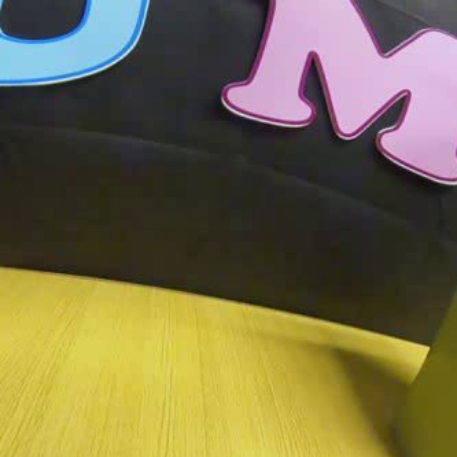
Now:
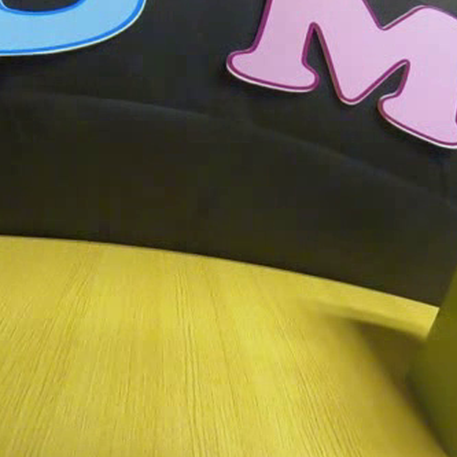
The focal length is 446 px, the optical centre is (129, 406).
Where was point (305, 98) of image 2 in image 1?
[300, 133]
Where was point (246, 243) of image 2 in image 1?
[237, 281]
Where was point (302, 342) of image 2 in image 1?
[285, 384]
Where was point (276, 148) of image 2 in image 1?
[270, 186]
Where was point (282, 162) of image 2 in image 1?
[275, 200]
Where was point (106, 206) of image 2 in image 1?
[100, 241]
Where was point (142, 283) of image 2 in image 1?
[131, 319]
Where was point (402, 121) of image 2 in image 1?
[400, 156]
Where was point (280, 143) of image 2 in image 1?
[274, 180]
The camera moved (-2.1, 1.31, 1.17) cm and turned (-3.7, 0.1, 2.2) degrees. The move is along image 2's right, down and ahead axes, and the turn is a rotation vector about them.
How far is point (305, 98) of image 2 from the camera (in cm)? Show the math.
Match in image 1: (300, 133)
Lens distortion: too large to triangulate
Depth: about 38.9 cm
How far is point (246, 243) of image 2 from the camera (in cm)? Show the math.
Match in image 1: (237, 281)
Lens distortion: too large to triangulate
Depth: about 59.7 cm
